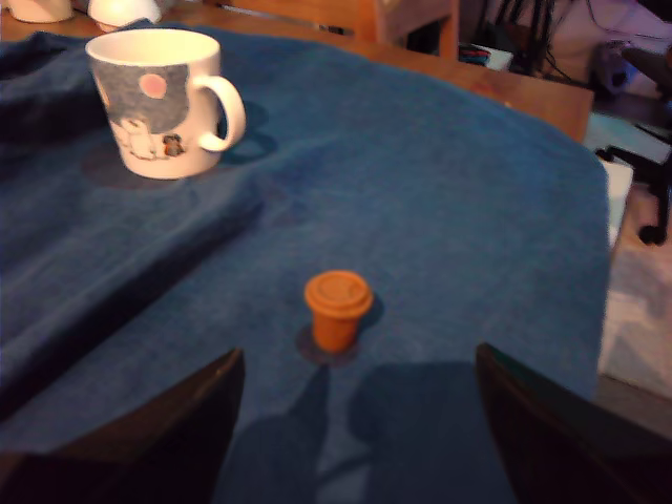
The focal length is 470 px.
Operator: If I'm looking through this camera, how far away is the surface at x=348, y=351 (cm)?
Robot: 21.9cm.
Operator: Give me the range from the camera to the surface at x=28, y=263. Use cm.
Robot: 24.8cm.
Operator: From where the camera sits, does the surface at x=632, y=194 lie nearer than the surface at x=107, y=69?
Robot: No.
